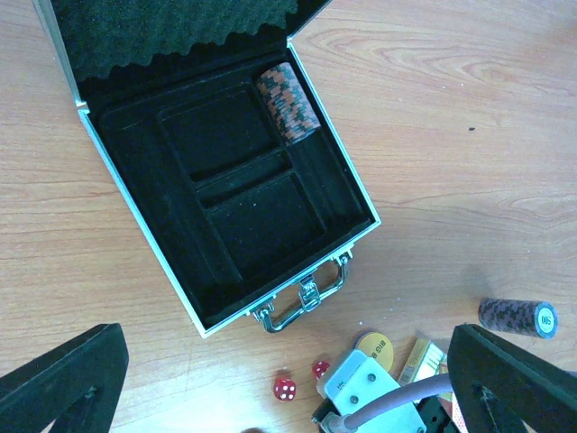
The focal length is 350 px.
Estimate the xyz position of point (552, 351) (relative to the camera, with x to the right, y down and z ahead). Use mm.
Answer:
(367, 183, 480)

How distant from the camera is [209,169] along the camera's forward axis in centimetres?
32.5

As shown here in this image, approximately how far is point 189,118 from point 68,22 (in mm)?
146

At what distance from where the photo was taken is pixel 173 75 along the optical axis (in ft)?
0.953

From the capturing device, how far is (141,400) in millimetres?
288

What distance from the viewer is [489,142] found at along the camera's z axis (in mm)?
487

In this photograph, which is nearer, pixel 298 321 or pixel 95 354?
pixel 95 354

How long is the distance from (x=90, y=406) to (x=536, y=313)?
43.7 cm

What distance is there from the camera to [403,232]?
411mm

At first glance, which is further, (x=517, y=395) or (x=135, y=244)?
(x=135, y=244)

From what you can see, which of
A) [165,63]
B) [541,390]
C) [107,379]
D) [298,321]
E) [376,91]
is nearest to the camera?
[541,390]

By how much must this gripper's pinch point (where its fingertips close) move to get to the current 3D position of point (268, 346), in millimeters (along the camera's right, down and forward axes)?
(-17, 87, 238)

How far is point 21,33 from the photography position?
0.290 m

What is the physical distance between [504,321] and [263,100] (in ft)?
1.202

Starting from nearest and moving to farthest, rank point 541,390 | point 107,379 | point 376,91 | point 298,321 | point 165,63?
point 541,390 → point 107,379 → point 165,63 → point 298,321 → point 376,91

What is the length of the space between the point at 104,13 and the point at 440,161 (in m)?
0.395

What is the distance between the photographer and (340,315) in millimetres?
366

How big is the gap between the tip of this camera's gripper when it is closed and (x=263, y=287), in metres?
0.208

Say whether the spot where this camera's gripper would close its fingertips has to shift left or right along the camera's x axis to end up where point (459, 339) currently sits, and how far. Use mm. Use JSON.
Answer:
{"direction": "right", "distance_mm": 44}

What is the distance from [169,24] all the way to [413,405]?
12.46 inches

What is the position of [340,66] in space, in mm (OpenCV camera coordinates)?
(64, -177, 408)

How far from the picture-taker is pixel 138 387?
0.288 metres

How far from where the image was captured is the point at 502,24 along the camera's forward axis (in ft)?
1.740

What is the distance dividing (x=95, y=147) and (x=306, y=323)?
25.2 centimetres

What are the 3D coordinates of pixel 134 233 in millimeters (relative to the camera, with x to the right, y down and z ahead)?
(-130, 13, 303)

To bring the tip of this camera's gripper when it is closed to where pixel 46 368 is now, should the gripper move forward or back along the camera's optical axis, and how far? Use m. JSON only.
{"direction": "back", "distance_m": 0.029}

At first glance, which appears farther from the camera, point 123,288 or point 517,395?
point 123,288
